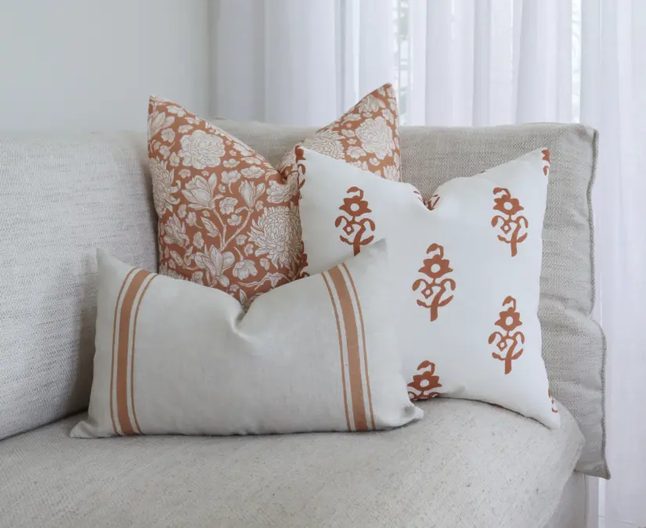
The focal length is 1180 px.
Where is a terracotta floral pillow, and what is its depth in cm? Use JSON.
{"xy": [247, 192], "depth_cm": 225.6}
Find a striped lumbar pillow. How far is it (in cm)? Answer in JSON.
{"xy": [245, 355], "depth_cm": 201.3}
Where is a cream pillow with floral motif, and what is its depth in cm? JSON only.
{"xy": [448, 271], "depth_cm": 216.7}
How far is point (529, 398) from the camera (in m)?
2.180
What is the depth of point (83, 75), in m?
2.989
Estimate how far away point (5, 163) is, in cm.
218.5
